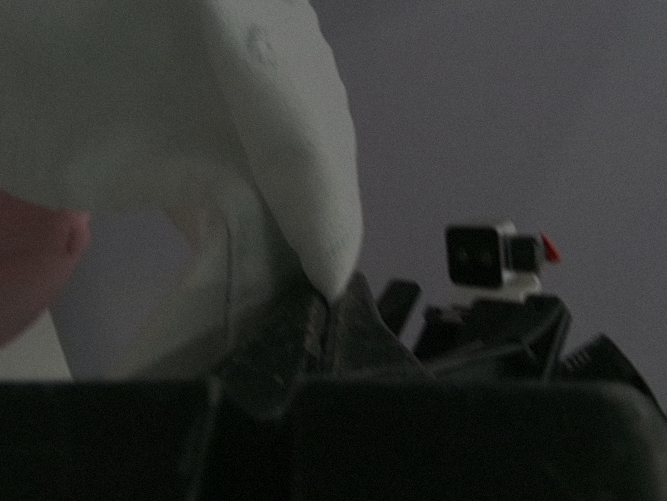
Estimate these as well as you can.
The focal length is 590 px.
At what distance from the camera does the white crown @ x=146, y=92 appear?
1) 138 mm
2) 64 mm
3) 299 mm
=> 1
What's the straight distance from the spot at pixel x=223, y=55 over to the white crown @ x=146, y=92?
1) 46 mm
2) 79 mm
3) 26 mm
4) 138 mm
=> 3
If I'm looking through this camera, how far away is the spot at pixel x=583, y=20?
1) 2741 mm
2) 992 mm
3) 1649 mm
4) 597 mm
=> 4
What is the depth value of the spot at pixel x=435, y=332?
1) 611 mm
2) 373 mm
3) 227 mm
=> 2
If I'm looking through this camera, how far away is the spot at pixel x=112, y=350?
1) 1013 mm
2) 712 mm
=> 2
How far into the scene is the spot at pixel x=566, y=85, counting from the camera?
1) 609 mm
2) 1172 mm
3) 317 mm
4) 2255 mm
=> 1
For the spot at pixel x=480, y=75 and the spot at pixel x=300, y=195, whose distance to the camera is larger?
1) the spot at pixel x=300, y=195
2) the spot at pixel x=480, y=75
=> 2
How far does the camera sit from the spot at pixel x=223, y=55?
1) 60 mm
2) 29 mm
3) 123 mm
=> 3
